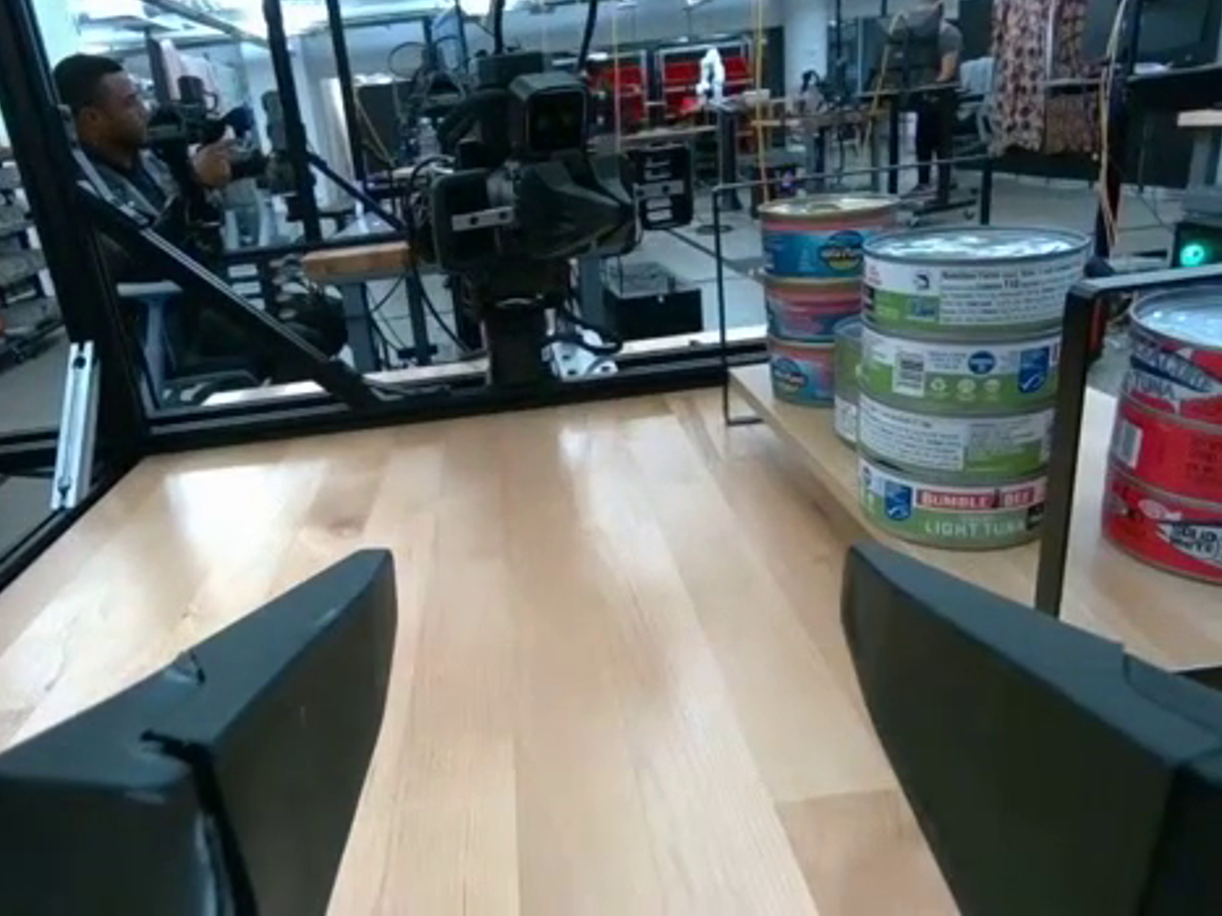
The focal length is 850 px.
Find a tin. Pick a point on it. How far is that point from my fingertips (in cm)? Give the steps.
Where the fingertips would meet: pixel (610, 592), depth ≈ 10.9 cm
Tin: pixel (817, 226), depth ≈ 51.3 cm
Ahead = object depth - fingertip depth = 51.3 - 10.9 = 40.4 cm
Right of the fingertips ≈ 16.5 cm
Down from the fingertips ≈ -15.3 cm
Total distance = √(ahead² + right² + down²) = √(40.4² + 16.5² + (-15.3)²) = 46.2 cm
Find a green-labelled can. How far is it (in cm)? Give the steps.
Location: (940, 514)
Edge pixels: (946, 548), (953, 485)
Span in the image = √((953 - 946)² + (548 - 485)²) = 63 px
Actual span ≈ 2.8 cm
Distance = focal length · actual span / span in the image = 850 · 2.8 / 63 = 37.8 cm
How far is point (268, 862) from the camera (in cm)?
7.1
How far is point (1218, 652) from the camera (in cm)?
28.5
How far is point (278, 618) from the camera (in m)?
0.084
